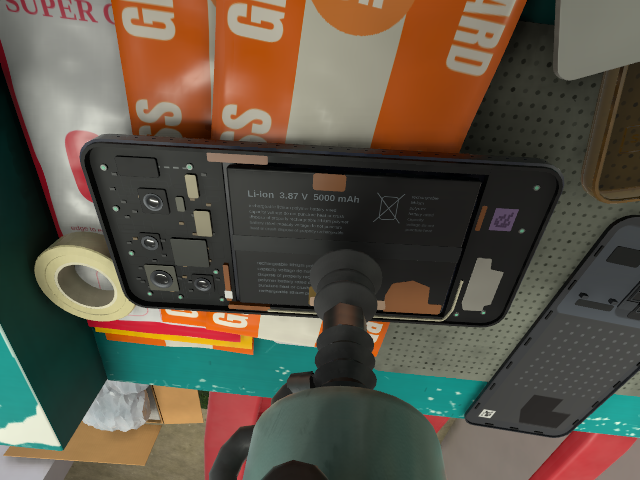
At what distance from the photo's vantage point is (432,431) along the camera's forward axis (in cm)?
6.9

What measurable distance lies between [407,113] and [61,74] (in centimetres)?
11.9

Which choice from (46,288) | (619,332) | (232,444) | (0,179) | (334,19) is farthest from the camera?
(619,332)

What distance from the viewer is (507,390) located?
22.1 centimetres

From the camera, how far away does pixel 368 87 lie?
0.111 metres

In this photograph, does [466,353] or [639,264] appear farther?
[466,353]

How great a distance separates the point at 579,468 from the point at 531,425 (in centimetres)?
38.2

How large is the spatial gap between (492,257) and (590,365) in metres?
0.131

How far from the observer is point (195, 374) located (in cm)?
22.9

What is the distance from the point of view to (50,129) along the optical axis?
5.29 inches

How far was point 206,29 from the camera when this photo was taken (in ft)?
0.360

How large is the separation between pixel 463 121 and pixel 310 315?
0.314 feet

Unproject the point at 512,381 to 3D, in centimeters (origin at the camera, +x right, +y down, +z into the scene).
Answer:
(11.6, 8.5, 21.6)

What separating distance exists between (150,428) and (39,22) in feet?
4.634

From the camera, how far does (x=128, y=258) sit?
146 millimetres

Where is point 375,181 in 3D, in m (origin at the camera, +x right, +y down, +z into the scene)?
(0.019, -0.020, 0.121)

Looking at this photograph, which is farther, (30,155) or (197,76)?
(30,155)

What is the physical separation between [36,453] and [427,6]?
157.6 cm

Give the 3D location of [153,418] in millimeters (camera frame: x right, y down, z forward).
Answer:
(-575, 617, 1239)

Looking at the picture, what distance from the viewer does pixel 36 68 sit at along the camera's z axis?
0.123 m

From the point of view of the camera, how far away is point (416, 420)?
2.63 inches

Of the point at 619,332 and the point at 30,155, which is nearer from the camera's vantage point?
the point at 30,155

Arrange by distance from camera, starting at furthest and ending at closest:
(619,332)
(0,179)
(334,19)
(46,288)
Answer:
(619,332) > (46,288) > (0,179) > (334,19)
